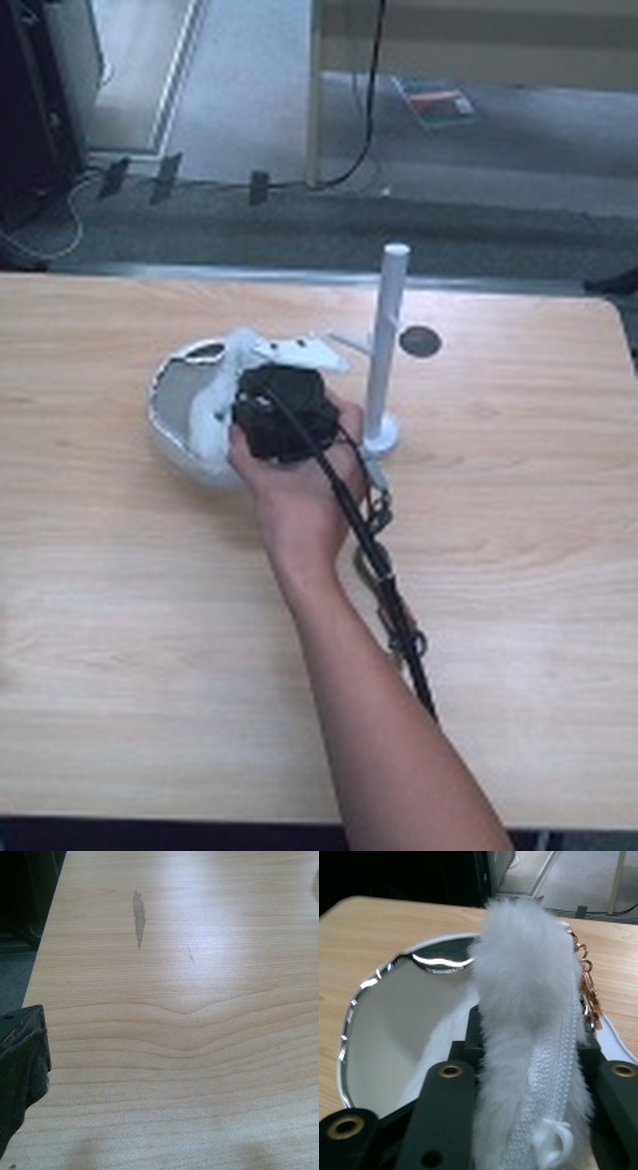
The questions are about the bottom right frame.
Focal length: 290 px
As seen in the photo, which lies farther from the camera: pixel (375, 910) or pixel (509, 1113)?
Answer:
pixel (375, 910)
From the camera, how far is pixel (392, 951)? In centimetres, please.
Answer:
~35.9 cm
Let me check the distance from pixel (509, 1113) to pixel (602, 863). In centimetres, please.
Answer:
~200.8 cm
